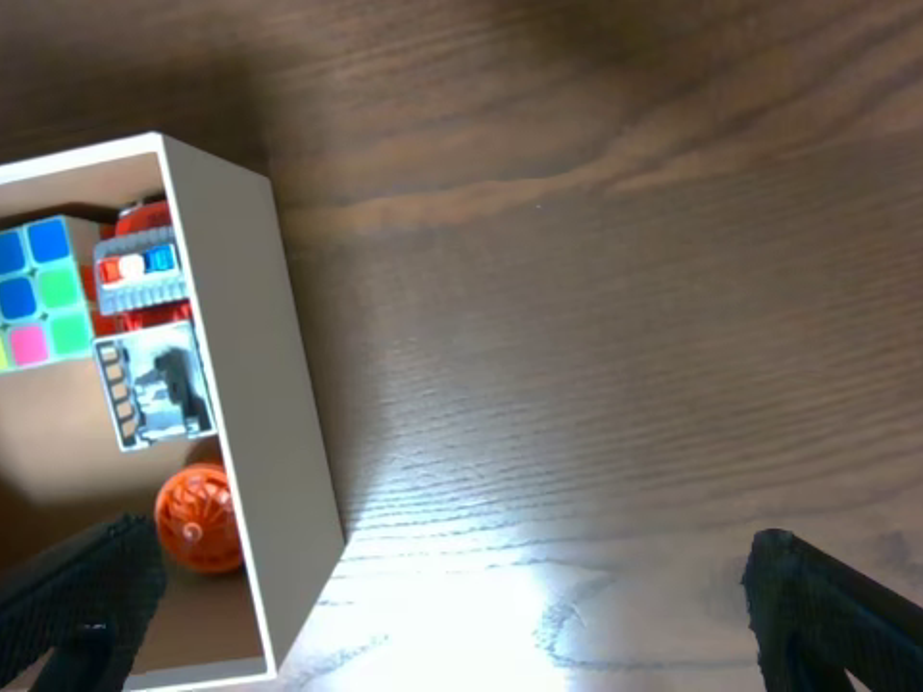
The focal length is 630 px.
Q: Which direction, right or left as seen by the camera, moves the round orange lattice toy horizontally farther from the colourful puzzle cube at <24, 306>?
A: right
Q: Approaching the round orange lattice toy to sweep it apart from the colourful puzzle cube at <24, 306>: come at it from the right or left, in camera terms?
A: left
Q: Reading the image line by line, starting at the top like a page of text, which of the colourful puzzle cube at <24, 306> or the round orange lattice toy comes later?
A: the round orange lattice toy
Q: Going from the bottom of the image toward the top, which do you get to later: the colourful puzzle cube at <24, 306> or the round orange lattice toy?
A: the colourful puzzle cube
